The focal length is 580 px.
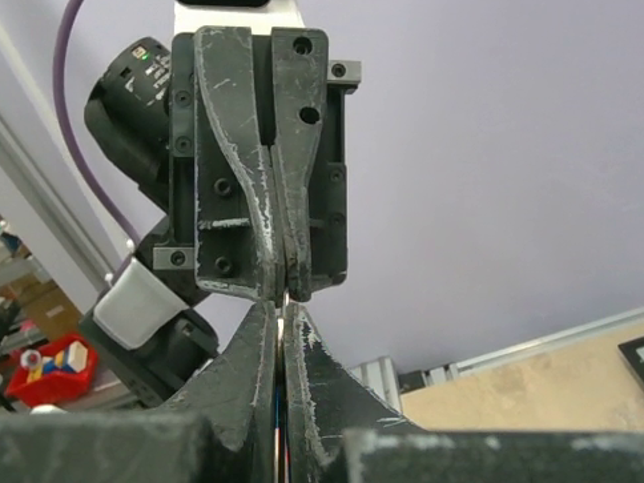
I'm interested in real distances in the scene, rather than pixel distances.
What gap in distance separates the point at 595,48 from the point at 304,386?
691mm

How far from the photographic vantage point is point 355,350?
2.933 ft

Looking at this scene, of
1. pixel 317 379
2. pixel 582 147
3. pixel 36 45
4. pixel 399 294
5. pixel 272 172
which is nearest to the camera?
pixel 317 379

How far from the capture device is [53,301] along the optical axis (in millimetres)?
1163

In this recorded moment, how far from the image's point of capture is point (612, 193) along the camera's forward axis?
75.5 centimetres

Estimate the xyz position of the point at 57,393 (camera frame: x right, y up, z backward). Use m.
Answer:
(-0.555, -0.319, -1.174)

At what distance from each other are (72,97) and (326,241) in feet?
1.92

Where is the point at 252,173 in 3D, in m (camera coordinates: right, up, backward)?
(-0.022, 0.021, -0.181)

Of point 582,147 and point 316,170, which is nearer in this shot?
point 316,170

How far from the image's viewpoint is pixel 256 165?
0.18m

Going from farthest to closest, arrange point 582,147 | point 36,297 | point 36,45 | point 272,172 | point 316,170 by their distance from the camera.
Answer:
point 36,297, point 582,147, point 36,45, point 316,170, point 272,172

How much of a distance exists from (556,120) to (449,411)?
39.9 cm

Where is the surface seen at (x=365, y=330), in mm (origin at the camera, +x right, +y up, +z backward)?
(63, -134, -872)

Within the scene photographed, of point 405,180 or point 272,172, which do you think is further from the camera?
point 405,180

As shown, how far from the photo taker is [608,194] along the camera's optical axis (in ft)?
2.48

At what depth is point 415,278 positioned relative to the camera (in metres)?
0.82

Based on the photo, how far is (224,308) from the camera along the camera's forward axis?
84.9cm

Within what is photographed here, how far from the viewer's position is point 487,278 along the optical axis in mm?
820

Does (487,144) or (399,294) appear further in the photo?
(399,294)

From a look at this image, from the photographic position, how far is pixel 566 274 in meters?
0.82

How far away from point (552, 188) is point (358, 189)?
0.24 metres

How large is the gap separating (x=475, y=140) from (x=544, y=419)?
0.35 m

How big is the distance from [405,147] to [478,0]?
7.09 inches
